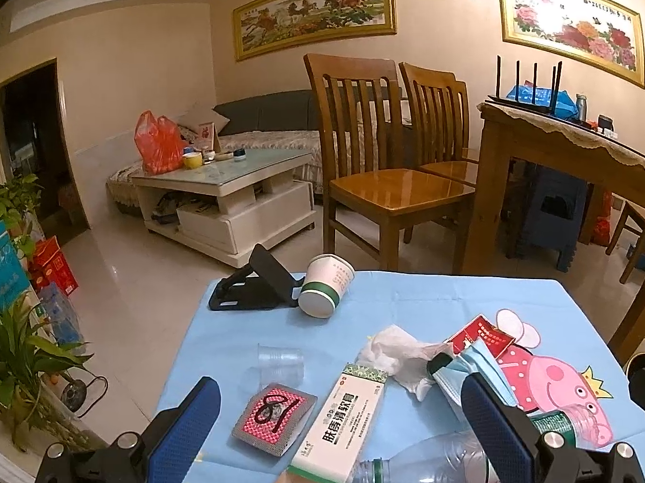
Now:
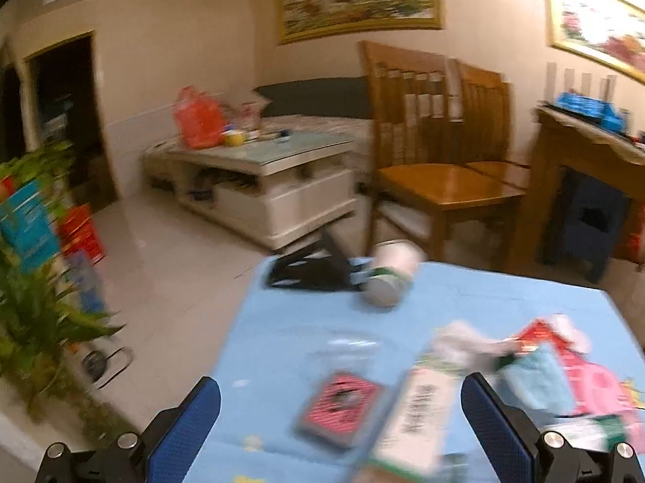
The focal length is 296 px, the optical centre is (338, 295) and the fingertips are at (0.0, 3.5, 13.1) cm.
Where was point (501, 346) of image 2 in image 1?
[432, 349]
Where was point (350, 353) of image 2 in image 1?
[283, 367]
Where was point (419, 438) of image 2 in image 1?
[339, 445]
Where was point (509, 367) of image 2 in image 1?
[442, 369]
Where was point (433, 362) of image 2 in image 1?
[358, 370]
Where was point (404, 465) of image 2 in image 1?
[321, 471]
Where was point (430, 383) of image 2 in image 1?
[351, 391]
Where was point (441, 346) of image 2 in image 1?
[371, 353]
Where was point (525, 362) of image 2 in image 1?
[457, 364]
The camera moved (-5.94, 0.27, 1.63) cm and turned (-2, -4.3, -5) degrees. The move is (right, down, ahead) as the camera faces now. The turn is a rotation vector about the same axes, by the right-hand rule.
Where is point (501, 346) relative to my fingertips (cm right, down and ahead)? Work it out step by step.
Same point in image 1: (432, 349)
Lens distortion: too large to triangulate
Estimated depth ≈ 29.3 cm
Right of the camera ≈ 18.2 cm
Down from the camera ≈ 5.7 cm
Offset = (right, down, depth) - fingertips = (18.2, 5.7, 29.3) - (0.0, 3.5, 13.1) = (18.2, 2.2, 16.2) cm
Between the fingers? no
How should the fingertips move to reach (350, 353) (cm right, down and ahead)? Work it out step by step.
Same point in image 1: (283, 367)
Lens distortion: small
Without the rotation = (283, 367) rotated by (2, 4.3, 5) degrees = (301, 351)
Shift in x = 301 - 350 = -49 px
Pixels from centre = 301 - 338 = -37 px
Depth = (focal length · move right - pixels from centre · move ahead) / shift = (296 · (-5.94) - (-37) · 1.63) / (-49) = (-1758.24 - (-60.31)) / (-49) = -1697.93 / (-49) = 34.7 cm
Right of the camera = (x - centre x) · depth / focal length = (350 - 338) · 34.7 / 296 = 1.4 cm
Down from the camera = (y - centre y) · depth / focal length = (353 - 295) · 34.7 / 296 = 6.8 cm
Offset = (right, down, depth) - fingertips = (1.4, 6.8, 34.7) - (0.0, 3.5, 13.1) = (1.4, 3.3, 21.6) cm
Between the fingers? no
